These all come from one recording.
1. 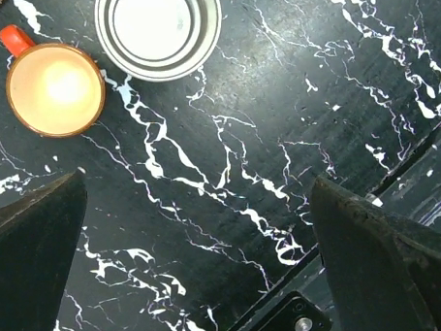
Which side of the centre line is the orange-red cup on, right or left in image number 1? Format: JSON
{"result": "left"}
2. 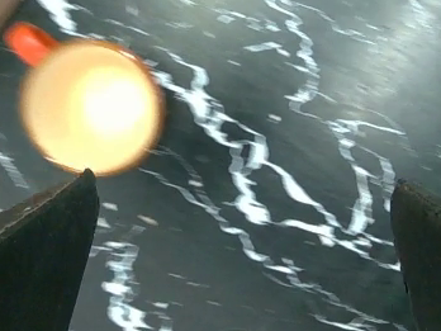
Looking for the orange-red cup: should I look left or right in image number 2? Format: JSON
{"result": "left"}
